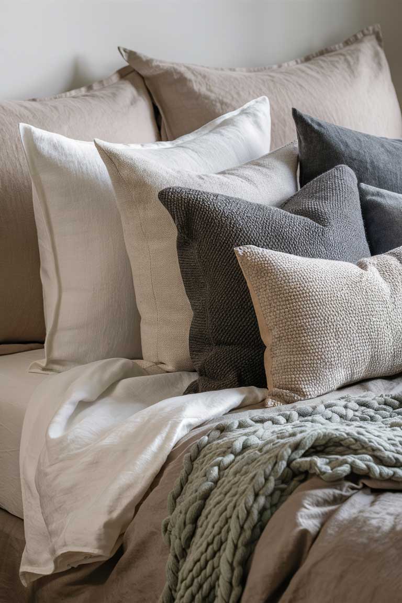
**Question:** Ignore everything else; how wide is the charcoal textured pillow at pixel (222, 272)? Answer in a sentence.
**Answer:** The width across the charcoal textured pillow at pixel (222, 272) works out to 1.7 ft.

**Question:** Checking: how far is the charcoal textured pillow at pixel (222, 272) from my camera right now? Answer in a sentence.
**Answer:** From the viewpoint of this photo, the charcoal textured pillow at pixel (222, 272) is 6.4 ft away.

